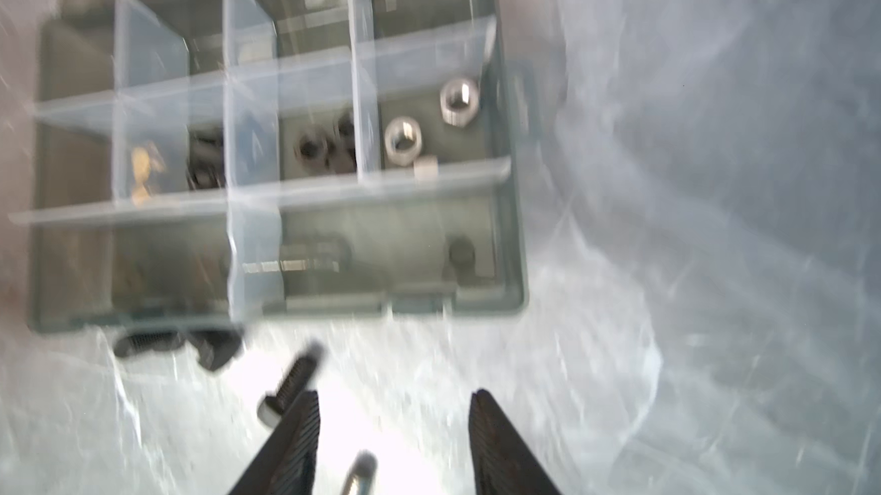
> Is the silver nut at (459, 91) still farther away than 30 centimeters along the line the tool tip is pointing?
No.
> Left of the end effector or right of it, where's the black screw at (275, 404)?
Left.
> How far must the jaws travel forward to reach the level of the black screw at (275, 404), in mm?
About 75 millimeters.
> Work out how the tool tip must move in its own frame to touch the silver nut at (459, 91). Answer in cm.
Right by 4.4 centimeters, then up by 5.7 centimeters, then forward by 16.1 centimeters.
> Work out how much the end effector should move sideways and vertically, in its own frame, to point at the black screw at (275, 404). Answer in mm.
Left by 70 millimeters, then down by 103 millimeters.
